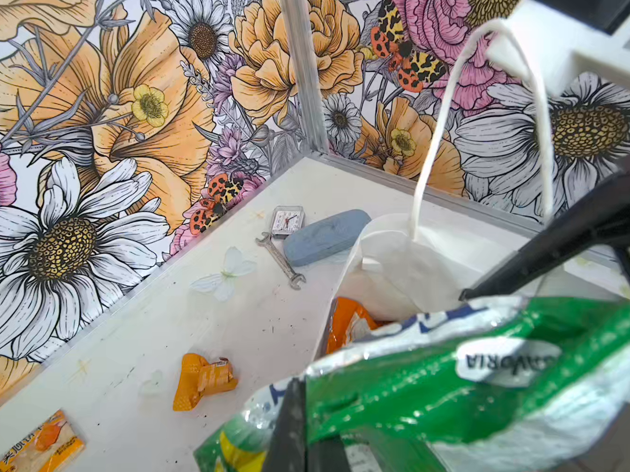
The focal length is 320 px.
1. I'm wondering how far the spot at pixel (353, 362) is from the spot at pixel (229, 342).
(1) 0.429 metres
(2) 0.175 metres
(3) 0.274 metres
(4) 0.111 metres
1
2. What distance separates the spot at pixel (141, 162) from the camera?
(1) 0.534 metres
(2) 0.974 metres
1
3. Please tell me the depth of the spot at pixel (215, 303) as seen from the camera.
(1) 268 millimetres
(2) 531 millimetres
2
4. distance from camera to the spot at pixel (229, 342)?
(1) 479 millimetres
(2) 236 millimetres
1
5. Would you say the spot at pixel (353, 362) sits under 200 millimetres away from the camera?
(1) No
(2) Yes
2
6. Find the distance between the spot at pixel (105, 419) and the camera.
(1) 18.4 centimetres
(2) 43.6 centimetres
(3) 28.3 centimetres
2
